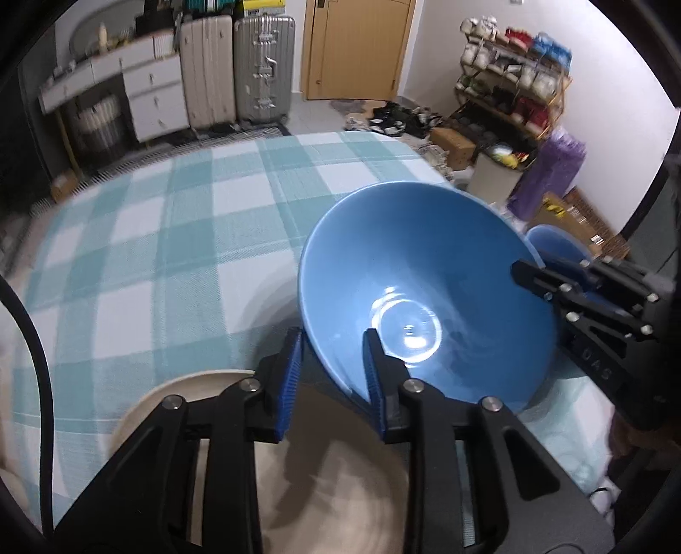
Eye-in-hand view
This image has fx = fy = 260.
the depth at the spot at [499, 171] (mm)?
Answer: Around 1023 mm.
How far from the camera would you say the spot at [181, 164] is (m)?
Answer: Around 0.359 m.
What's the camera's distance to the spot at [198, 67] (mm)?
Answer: Around 1115 mm.
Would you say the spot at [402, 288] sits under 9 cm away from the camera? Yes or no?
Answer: No.
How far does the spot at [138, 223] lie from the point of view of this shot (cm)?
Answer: Around 27.2 cm.
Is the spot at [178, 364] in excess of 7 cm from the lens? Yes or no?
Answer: Yes.
